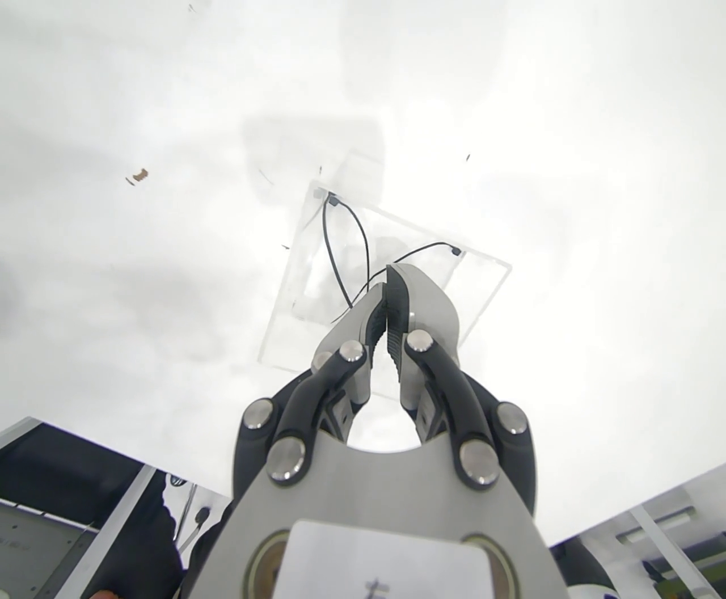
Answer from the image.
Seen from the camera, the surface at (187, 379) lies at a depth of 187 millimeters.
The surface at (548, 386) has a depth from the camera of 201 millimeters.
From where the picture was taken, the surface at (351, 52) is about 112 millimeters away.
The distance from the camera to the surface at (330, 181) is 133 millimeters.
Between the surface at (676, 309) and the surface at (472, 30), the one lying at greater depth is the surface at (676, 309).
